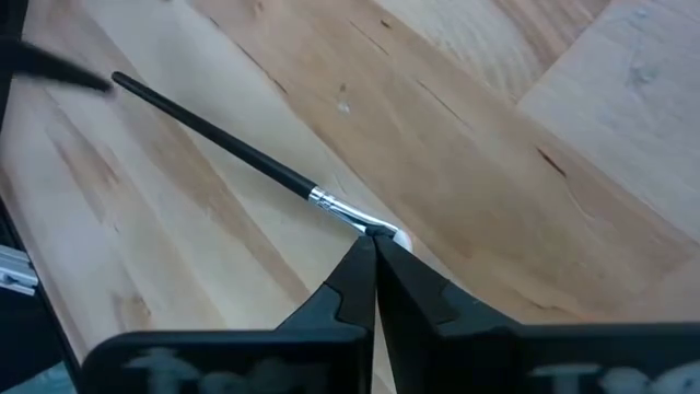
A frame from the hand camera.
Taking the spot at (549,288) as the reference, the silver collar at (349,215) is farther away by 24 millimeters.
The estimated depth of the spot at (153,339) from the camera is 34 millimeters.
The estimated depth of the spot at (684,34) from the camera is 64 millimeters.
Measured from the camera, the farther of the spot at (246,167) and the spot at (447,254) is the spot at (246,167).
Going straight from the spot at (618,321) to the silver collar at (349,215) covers 66 millimeters.
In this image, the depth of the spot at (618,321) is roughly 72 millimeters.
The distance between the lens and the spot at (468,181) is 85 millimeters.
